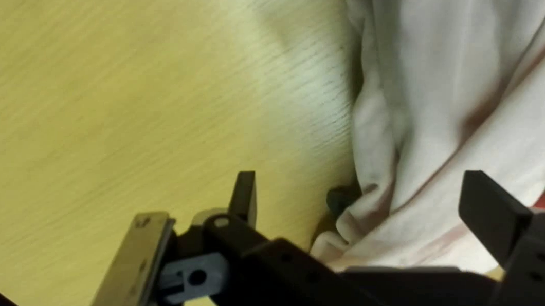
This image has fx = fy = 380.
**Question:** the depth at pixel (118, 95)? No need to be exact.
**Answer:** 11 in

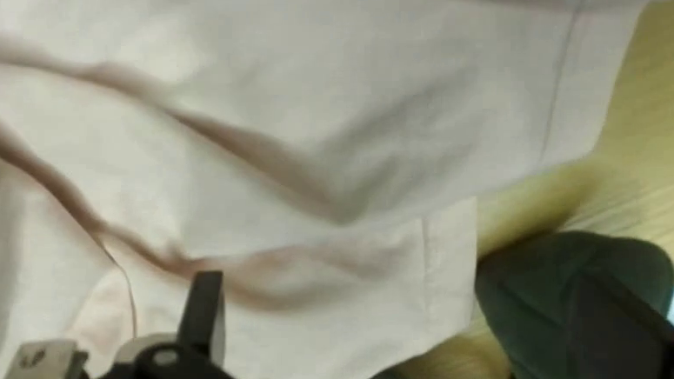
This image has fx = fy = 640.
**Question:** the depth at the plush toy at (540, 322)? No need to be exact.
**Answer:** 9 in

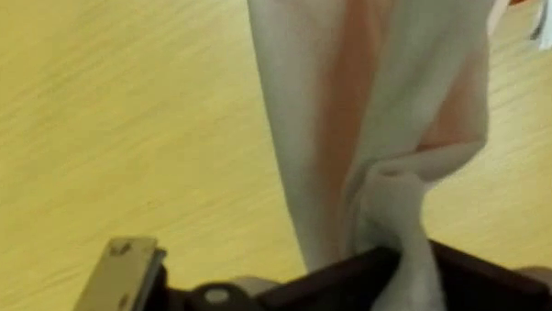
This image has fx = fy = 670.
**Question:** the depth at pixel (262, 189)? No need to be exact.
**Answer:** 15 in

